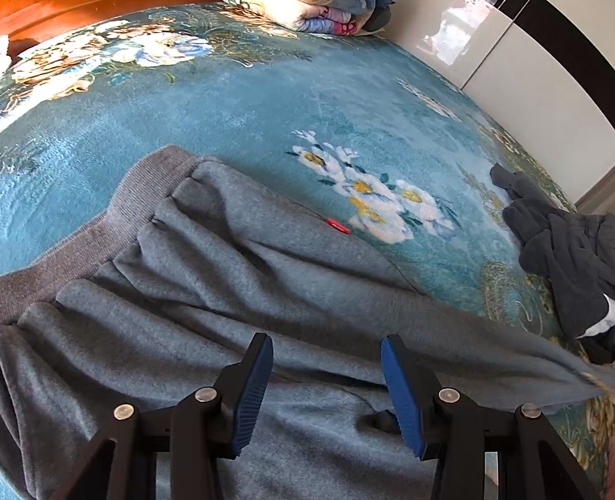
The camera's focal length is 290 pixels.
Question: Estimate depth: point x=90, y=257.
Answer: Around 0.17 meters

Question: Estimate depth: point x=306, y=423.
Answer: Around 0.16 meters

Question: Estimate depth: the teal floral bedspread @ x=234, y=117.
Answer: Around 0.33 meters

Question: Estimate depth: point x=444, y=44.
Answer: Around 1.16 meters

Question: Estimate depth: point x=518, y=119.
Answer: Around 1.18 meters

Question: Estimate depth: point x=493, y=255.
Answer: Around 0.36 meters

